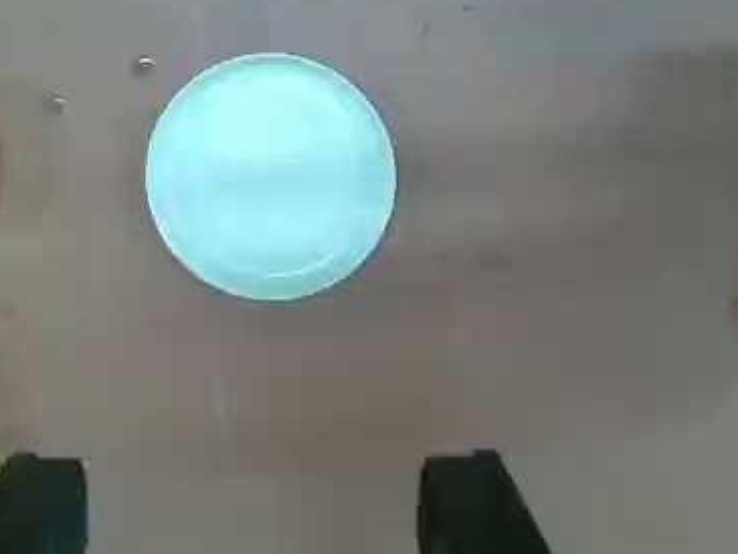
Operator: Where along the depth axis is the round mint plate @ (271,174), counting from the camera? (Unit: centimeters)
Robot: 58.2 centimeters.
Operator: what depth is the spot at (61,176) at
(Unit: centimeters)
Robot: 57.7 centimeters or so.
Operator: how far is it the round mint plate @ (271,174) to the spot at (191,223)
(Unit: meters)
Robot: 0.072 meters or so.
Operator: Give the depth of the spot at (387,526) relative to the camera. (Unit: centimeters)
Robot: Roughly 67.9 centimeters from the viewpoint.
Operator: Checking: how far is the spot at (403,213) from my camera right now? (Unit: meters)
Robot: It's about 0.600 meters away.
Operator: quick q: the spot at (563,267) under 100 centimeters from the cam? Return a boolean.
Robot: true
